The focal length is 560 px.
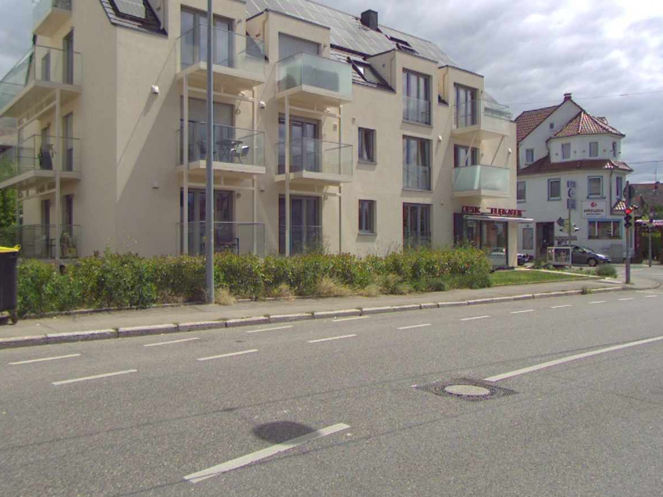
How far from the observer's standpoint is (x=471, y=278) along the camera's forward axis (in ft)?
62.4

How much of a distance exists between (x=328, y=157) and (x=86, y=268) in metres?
12.0

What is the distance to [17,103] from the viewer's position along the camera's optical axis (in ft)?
62.4

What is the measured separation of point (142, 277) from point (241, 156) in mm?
7818

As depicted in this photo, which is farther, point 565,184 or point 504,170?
point 565,184

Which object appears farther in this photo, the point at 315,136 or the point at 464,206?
the point at 464,206

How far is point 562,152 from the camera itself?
49.8 meters

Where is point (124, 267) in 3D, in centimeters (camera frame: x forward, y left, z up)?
(1116, 426, -38)

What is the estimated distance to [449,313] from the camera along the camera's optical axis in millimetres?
12320

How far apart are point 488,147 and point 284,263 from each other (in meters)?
17.7

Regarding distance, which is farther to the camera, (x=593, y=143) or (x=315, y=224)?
(x=593, y=143)

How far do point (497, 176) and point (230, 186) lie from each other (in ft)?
45.1

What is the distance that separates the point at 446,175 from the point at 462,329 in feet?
55.6

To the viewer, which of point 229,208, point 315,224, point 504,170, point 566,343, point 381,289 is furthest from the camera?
point 504,170

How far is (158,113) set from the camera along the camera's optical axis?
1634 centimetres

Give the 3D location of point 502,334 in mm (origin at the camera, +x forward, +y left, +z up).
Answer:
(9564, -2772, -1347)

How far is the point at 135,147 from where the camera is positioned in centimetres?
1586

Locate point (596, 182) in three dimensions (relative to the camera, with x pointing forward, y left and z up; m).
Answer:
(48.33, -21.53, 5.28)

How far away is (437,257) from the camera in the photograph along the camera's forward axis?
61.8 feet

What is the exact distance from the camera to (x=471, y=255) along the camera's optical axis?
19.9 m

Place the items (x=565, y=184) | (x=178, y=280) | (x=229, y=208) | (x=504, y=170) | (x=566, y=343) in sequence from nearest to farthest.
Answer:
(x=566, y=343) < (x=178, y=280) < (x=229, y=208) < (x=504, y=170) < (x=565, y=184)

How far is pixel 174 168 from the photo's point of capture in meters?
16.7

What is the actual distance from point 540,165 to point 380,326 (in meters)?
44.4
